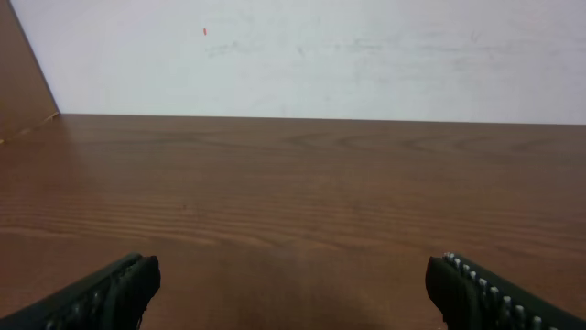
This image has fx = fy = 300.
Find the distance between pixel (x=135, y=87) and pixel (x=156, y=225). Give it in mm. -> Approximately 379 mm.
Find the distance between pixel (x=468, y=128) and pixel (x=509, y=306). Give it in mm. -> Approximately 596 mm.
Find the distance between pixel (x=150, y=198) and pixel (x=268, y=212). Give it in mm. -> Approximately 161 mm.
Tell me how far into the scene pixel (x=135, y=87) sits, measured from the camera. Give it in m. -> Approximately 0.605 m.
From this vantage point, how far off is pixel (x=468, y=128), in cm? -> Approximately 57.5 cm.
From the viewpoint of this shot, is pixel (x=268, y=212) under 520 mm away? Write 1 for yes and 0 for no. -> 1
